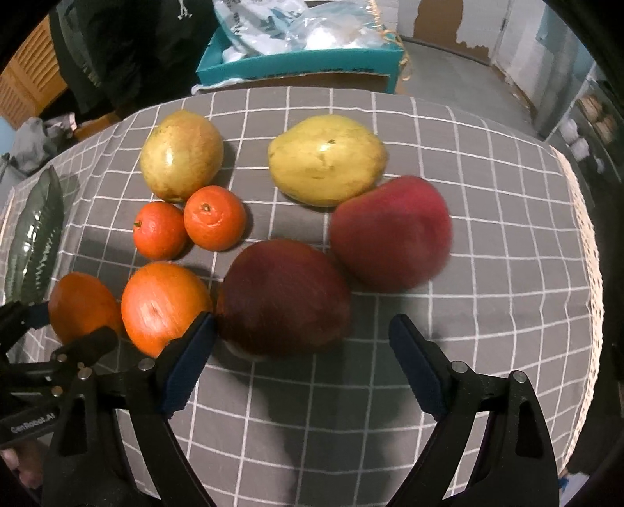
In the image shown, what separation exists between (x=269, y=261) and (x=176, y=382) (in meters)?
0.066

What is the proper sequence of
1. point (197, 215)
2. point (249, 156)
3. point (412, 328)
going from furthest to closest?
1. point (249, 156)
2. point (197, 215)
3. point (412, 328)

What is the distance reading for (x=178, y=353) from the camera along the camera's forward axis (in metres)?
0.078

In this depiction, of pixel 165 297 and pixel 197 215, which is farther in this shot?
pixel 197 215

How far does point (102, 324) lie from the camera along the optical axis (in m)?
0.113

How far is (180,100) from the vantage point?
21.0cm

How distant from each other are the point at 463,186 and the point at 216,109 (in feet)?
0.814

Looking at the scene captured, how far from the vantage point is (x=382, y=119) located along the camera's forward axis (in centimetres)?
18.4

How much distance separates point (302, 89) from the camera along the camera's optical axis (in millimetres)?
191

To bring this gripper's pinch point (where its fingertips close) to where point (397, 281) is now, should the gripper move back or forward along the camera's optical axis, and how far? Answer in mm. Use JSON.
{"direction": "back", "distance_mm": 18}

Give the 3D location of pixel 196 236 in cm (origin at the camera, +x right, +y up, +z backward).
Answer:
(-6.9, 1.1, -14.8)

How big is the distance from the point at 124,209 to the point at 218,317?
0.554 ft

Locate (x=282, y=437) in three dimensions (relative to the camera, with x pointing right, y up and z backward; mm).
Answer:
(-13, -122, -125)

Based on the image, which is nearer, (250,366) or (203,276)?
(250,366)

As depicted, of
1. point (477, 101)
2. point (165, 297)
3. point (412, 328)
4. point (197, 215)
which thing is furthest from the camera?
point (477, 101)

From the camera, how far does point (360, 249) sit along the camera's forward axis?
0.368 ft

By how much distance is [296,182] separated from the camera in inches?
5.63

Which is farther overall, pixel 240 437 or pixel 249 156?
pixel 249 156

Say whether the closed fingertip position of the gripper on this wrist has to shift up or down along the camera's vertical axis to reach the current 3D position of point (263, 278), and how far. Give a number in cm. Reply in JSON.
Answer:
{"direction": "up", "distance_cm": 2.5}

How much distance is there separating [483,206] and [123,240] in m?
0.326

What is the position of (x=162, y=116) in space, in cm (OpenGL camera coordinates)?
(-16.3, 15.9, -21.3)

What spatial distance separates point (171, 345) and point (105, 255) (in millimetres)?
164

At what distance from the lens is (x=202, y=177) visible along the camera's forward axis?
15.6cm

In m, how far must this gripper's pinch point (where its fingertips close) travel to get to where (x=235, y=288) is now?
0.044

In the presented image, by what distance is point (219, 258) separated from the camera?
0.573 feet

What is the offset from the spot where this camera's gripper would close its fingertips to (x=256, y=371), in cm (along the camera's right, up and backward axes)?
(-3.2, -4.4, -1.7)

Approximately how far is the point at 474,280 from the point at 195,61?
69.9cm
